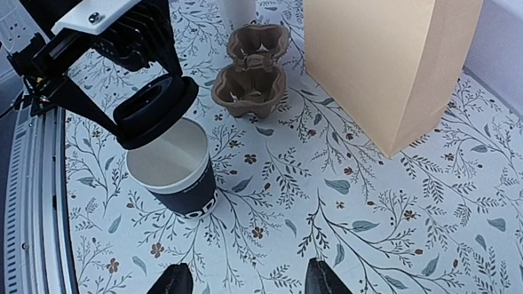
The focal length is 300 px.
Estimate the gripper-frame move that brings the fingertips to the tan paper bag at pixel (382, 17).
14.1 centimetres to the right, 6.7 centimetres up, 22.7 centimetres forward

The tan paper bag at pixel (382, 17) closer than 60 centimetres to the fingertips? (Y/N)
Y

